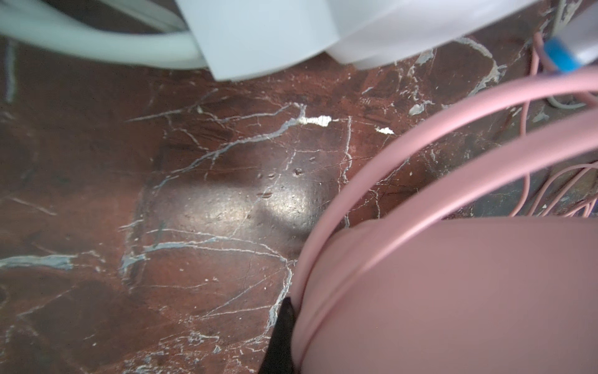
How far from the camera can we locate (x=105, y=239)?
0.115 meters

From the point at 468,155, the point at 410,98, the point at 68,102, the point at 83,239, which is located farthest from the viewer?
the point at 468,155

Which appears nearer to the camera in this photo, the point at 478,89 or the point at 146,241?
the point at 146,241

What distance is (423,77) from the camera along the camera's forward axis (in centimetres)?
14.3

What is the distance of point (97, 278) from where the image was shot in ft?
0.398

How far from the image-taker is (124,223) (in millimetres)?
115

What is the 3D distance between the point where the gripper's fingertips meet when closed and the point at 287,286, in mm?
85

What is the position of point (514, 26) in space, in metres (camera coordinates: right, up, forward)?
(0.157, 0.108, 0.152)

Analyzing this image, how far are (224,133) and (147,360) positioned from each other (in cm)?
16.9

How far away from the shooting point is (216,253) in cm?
14.1

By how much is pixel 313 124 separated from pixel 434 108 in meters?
0.097

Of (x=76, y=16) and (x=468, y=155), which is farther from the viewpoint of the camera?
(x=468, y=155)

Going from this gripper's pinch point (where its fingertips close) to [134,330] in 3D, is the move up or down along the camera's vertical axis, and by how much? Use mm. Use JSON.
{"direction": "down", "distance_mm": 40}

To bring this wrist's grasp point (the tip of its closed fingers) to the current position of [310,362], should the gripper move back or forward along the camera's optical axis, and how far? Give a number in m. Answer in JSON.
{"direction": "back", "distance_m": 0.034}

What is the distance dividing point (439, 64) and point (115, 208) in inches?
8.45

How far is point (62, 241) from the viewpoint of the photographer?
0.355 ft

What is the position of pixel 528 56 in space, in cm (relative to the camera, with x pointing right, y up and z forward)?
(18.4, 9.7, 16.7)

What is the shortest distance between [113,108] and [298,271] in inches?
4.20

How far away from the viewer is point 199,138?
4.38 inches

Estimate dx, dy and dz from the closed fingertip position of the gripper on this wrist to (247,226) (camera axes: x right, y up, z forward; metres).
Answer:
(-0.034, 0.026, 0.047)

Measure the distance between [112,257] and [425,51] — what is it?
0.224 meters

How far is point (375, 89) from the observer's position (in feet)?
0.440

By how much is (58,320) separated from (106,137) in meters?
0.111

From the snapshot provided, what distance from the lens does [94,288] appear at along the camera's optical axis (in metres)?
0.123

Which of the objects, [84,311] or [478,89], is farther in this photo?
[478,89]

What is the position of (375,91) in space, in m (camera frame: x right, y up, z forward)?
(0.049, 0.057, 0.134)

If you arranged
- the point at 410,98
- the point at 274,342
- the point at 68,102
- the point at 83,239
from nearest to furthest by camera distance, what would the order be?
the point at 274,342 < the point at 68,102 < the point at 83,239 < the point at 410,98
